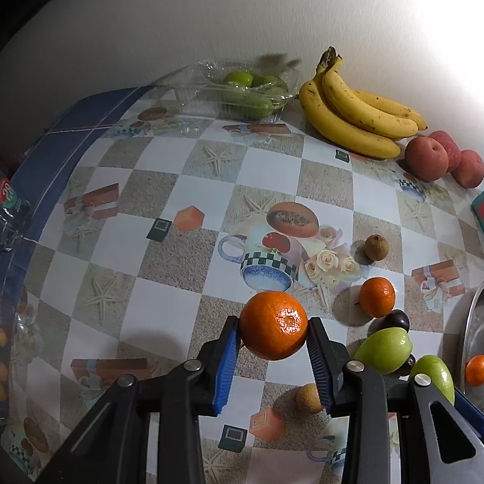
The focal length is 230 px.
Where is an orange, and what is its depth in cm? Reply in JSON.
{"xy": [273, 325], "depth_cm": 10.5}
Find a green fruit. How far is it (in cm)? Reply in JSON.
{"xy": [384, 350], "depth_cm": 15.5}
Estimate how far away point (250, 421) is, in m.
0.153
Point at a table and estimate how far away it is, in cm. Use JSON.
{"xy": [155, 283], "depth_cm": 18.7}
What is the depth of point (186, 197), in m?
0.223
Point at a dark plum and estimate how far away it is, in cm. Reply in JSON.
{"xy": [397, 320], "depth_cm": 18.0}
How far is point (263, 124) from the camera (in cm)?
28.5
